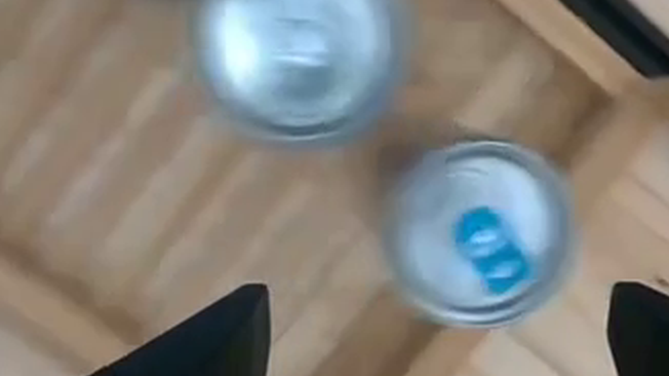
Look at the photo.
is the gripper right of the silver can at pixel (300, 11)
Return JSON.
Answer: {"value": true}
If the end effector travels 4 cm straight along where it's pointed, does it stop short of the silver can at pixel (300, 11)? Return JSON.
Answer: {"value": true}
